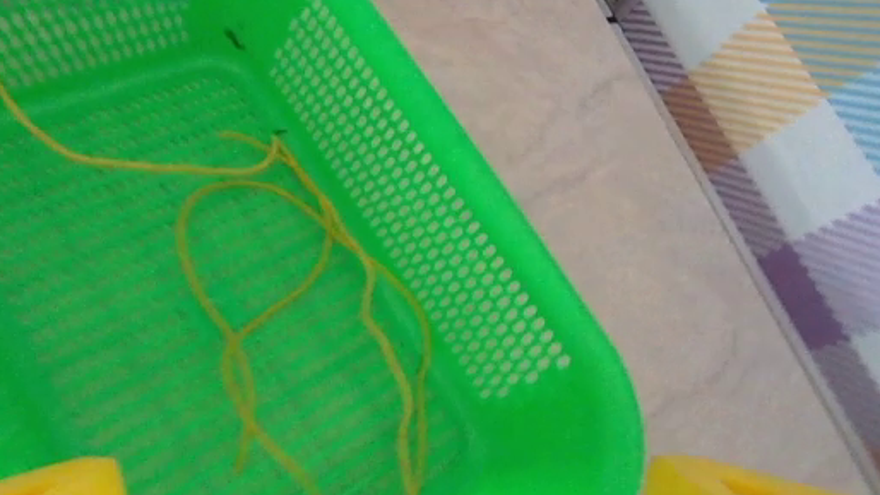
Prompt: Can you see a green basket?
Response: yes

